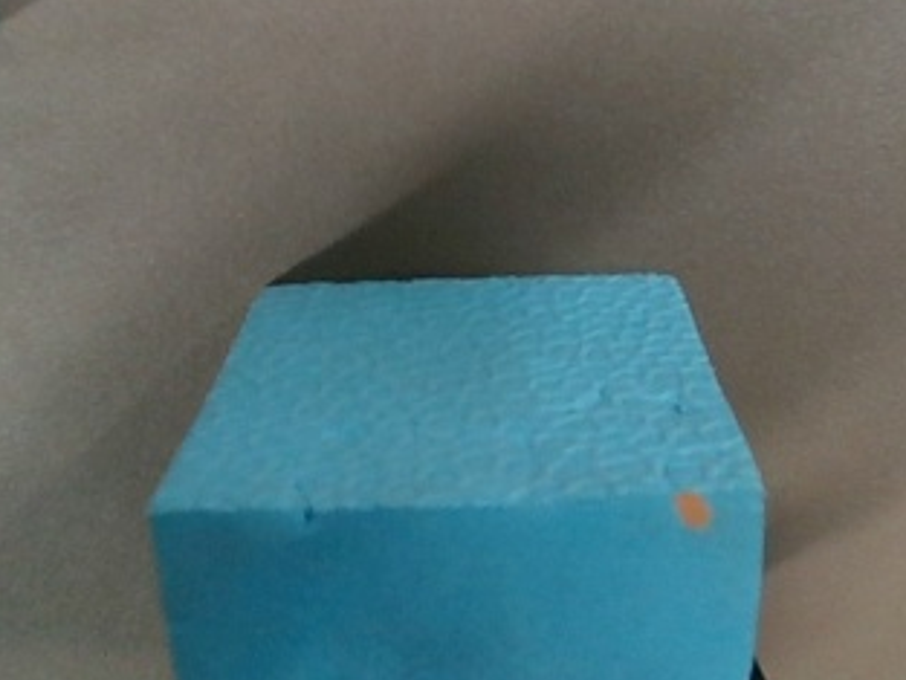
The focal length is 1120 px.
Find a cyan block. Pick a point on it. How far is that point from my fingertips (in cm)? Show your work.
Where the fingertips would meet: pixel (485, 629), depth ≈ 16.4 cm
Cyan block: pixel (458, 507), depth ≈ 10.7 cm
Ahead = object depth − fingertip depth = 10.7 − 16.4 = -5.7 cm
Right of the fingertips ≈ 0.1 cm
Down from the fingertips ≈ -3.2 cm
Straight-line distance = √(ahead² + right² + down²) = √((-5.7)² + 0.1² + (-3.2)²) = 6.5 cm
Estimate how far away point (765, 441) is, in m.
0.172
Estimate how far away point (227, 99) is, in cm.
15.2
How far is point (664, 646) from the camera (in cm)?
11.4
